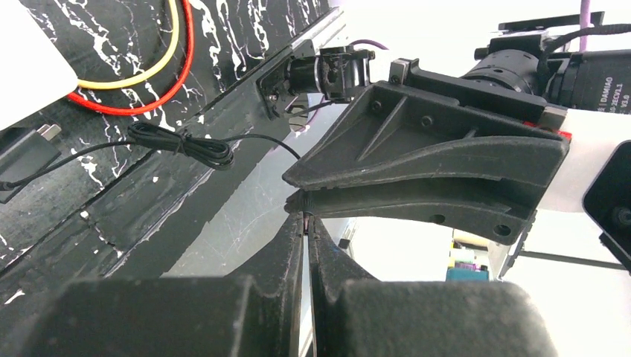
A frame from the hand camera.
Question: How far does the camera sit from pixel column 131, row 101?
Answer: 314 mm

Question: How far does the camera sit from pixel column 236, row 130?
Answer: 460 mm

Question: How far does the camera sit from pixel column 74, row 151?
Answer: 272 mm

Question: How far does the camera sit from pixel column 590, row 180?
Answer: 155 mm

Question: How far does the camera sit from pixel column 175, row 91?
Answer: 351 mm

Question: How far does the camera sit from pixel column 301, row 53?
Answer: 593 mm

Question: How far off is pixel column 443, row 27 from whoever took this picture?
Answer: 675 mm

